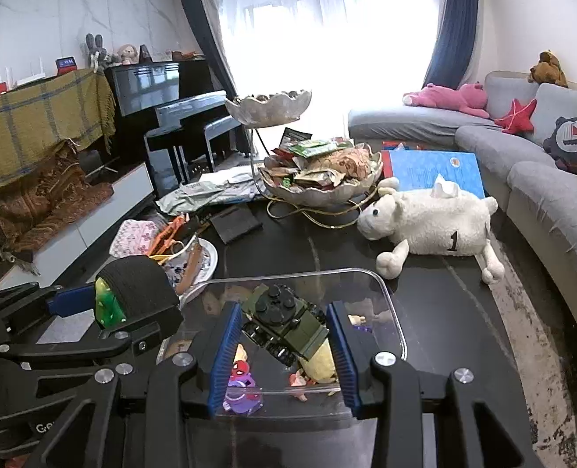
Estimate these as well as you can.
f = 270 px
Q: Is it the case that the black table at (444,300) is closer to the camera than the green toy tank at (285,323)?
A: No
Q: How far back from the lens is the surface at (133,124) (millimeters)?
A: 1429
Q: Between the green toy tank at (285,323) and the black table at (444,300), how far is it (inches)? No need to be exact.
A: 14
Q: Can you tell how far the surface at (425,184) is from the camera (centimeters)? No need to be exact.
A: 54
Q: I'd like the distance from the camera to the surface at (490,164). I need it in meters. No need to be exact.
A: 1.01
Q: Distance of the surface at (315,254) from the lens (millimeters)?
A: 499
